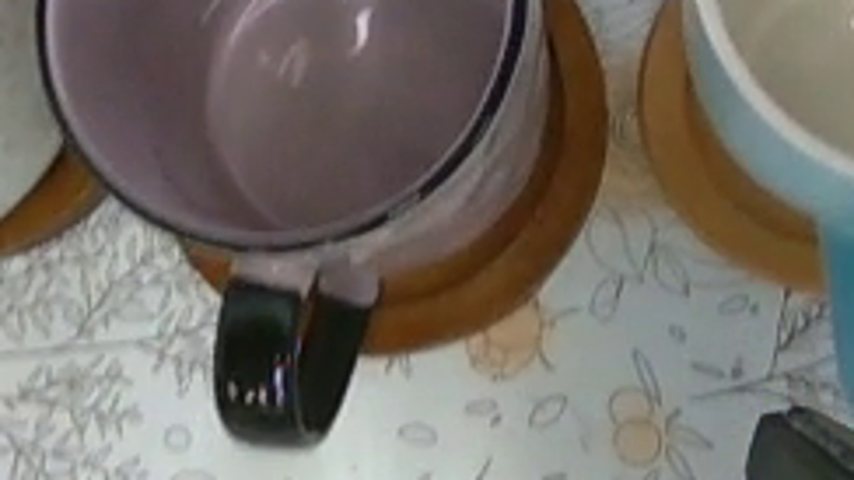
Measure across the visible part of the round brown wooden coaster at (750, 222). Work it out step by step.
True size ~ 6.0 cm
Edges: (646, 51), (781, 284)
Size in the image = sqrt((781 - 646)**2 + (284 - 51)**2) = 269 px
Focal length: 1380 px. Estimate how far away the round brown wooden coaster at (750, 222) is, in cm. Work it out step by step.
Distance = focal length * true size / size in the image = 1380 * 6.0 / 269 = 30.8 cm
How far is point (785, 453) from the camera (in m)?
0.140
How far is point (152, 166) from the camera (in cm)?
27.0
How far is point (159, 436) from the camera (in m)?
0.334
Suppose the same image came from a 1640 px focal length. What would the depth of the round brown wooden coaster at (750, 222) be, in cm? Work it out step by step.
Distance = focal length * true size / size in the image = 1640 * 6.0 / 269 = 36.6 cm
